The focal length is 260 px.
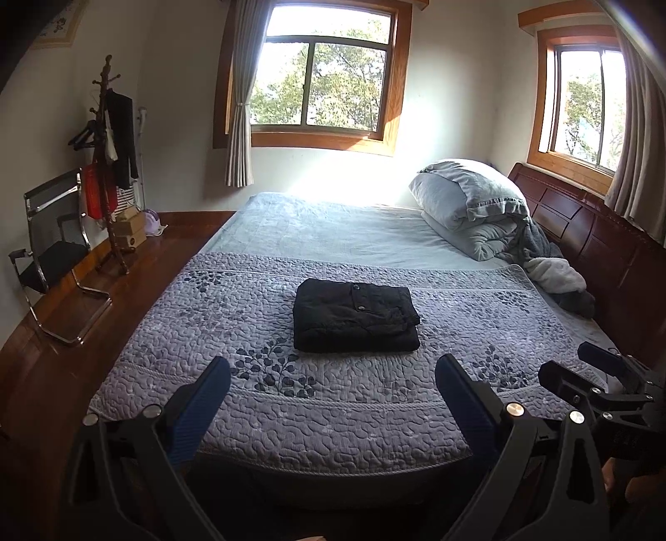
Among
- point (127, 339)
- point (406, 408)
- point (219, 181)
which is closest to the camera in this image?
point (406, 408)

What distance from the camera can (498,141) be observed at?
1.836 metres

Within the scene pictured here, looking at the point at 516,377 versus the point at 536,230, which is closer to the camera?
the point at 516,377

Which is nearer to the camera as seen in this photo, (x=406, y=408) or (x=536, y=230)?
(x=406, y=408)

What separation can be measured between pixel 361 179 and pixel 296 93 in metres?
1.035

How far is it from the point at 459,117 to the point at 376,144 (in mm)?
908

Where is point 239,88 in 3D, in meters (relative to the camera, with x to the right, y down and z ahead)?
(-0.760, -1.589, 1.534)

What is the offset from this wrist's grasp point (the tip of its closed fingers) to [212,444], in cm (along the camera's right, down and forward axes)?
(-22.3, 26.4, 23.3)

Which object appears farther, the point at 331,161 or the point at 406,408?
the point at 331,161

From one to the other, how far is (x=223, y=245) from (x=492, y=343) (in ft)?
3.632

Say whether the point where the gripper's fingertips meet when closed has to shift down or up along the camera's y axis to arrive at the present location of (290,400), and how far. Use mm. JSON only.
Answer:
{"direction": "down", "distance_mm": 207}

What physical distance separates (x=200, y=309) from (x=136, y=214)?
6.584 feet

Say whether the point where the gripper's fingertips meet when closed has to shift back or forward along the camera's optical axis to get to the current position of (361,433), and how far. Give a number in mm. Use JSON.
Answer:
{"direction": "forward", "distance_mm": 301}

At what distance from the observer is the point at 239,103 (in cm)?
161.8

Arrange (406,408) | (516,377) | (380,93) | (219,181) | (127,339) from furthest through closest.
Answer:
(219,181)
(380,93)
(127,339)
(516,377)
(406,408)

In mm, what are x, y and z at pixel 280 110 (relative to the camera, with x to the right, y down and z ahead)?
(-480, -1574, 1904)

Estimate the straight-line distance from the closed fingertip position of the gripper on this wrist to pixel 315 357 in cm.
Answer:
47.5

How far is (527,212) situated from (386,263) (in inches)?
35.53

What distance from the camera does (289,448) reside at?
1.277 feet

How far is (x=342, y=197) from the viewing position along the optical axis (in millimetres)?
2247

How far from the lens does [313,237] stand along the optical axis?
122.5 cm

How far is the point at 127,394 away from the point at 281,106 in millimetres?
2382

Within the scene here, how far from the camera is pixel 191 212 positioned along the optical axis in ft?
7.487

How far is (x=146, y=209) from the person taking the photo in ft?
6.722

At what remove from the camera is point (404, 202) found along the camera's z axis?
7.495ft

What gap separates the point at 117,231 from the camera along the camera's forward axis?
1671 millimetres

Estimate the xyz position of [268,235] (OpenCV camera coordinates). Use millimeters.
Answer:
(-308, -224, 1173)
